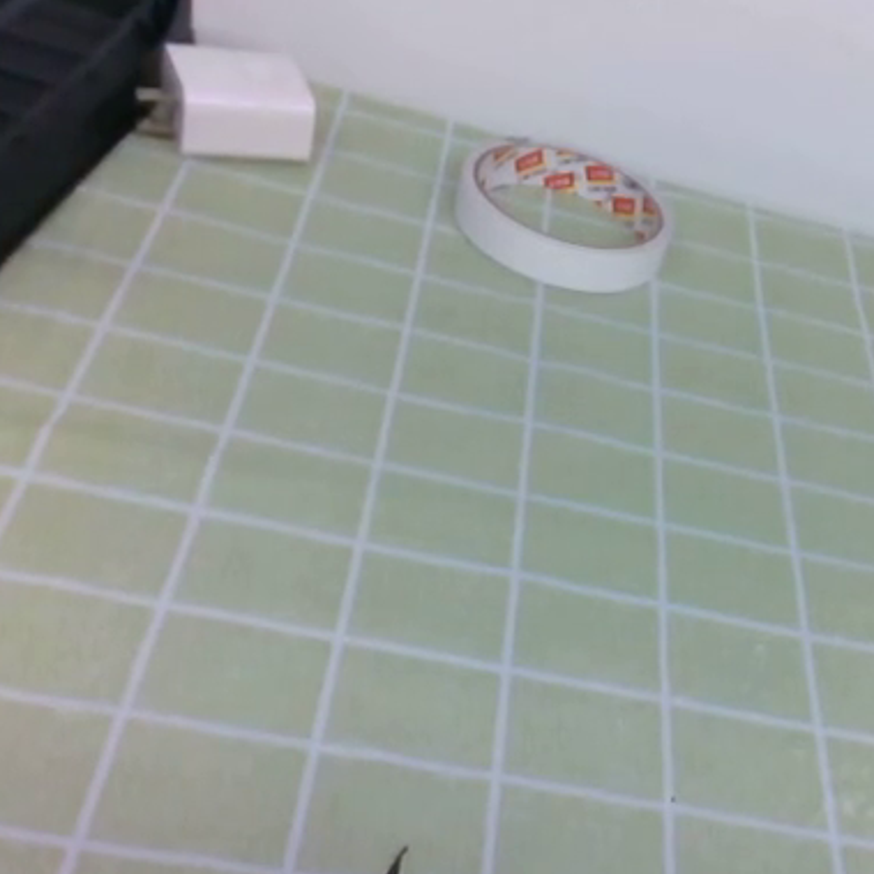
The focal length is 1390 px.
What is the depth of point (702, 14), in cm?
64.1
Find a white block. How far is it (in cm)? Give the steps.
Position in the image: (243, 102)
Edges: (171, 98), (314, 106)
Span in the image = √((314 − 171)² + (106 − 98)²) = 143 px
Physical span ≈ 5.6 cm
Depth = focal length × physical span / span in the image = 1390 × 5.6 / 143 = 54.4 cm
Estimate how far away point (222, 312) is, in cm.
50.1
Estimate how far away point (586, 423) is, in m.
0.52
